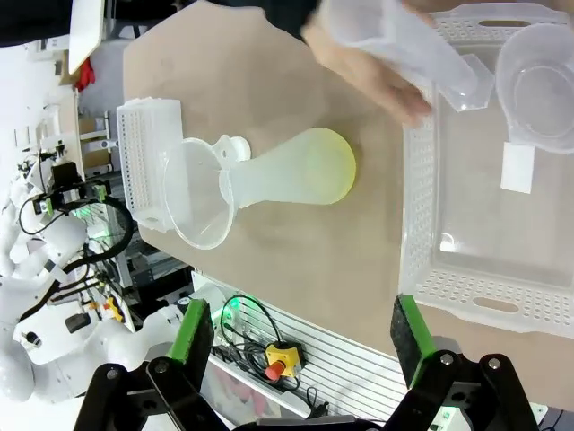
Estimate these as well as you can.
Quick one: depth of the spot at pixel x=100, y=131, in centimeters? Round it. 309 cm, roughly.
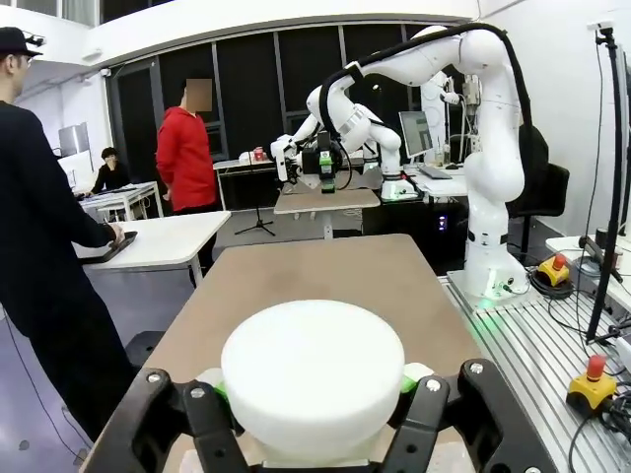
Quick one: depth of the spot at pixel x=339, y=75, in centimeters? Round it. 79 cm, roughly.
